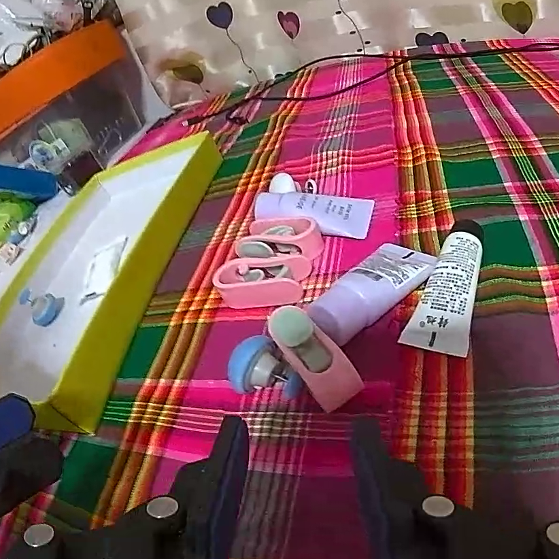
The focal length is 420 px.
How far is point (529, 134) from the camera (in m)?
0.251
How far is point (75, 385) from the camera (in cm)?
18.6
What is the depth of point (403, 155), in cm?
27.6
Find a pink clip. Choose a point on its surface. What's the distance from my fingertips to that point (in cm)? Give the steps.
Where the fingertips would meet: at (304, 433), depth ≈ 12.9 cm
Pink clip: at (337, 385), depth ≈ 15.1 cm
Ahead = object depth − fingertip depth = 15.1 − 12.9 = 2.2 cm
Right of the fingertips ≈ 1.2 cm
Down from the fingertips ≈ -1.2 cm
Total distance = √(ahead² + right² + down²) = √(2.2² + 1.2² + (-1.2)²) = 2.8 cm
